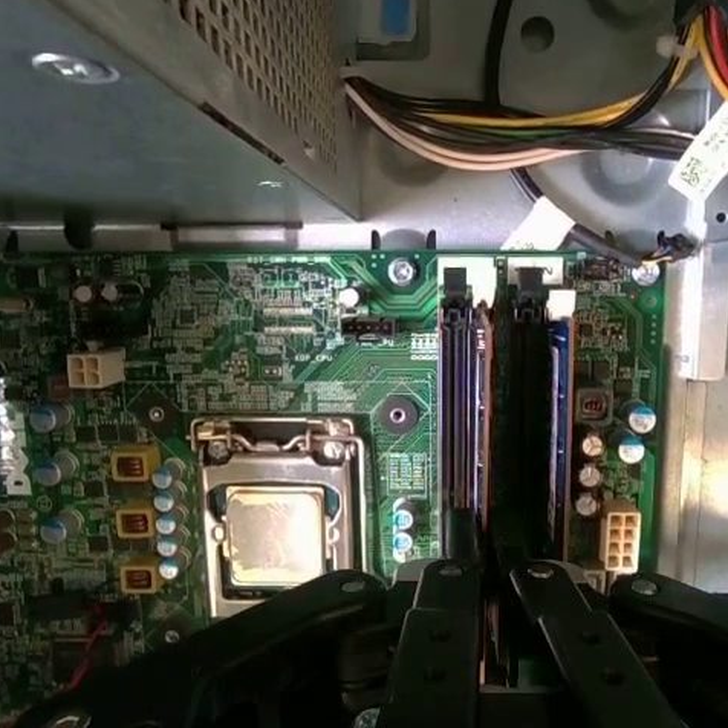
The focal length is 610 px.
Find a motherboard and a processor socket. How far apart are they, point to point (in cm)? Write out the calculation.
Motherboard: pixel (196, 433), depth ≈ 18.4 cm
Processor socket: pixel (280, 479), depth ≈ 18.5 cm
Gap across the image ≈ 2.9 cm
Depth gap = 18.5 − 18.4 = 0.1 cm
Straight-line distance = √(gap across the image² + depth gap²) = √(2.9² + 0.1²) = 2.9 cm
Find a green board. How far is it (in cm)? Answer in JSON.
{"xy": [227, 334], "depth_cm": 18.3}
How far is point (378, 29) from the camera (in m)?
0.178
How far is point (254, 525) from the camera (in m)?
0.186
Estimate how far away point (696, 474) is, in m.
0.204
